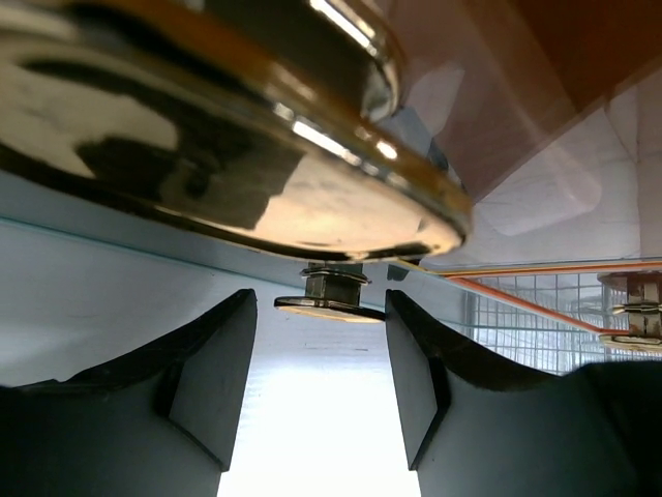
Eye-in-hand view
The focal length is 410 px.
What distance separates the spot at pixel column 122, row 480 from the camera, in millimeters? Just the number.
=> 62
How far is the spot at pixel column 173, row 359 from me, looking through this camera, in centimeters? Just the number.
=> 8.4
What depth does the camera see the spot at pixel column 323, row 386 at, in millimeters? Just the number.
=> 192
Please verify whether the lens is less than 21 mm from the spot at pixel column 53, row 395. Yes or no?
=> no
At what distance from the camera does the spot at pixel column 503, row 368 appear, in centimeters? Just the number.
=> 7.5
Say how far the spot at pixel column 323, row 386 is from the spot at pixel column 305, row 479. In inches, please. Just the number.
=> 1.6
